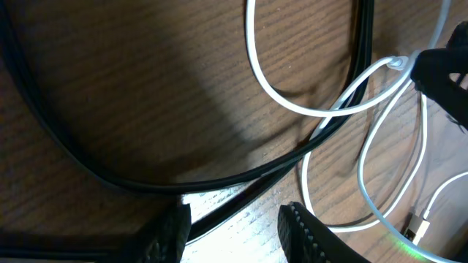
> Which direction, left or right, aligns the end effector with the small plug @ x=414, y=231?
right
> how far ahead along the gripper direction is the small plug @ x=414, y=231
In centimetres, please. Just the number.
7.2
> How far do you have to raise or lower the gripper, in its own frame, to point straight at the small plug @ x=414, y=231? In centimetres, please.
down by 9.2
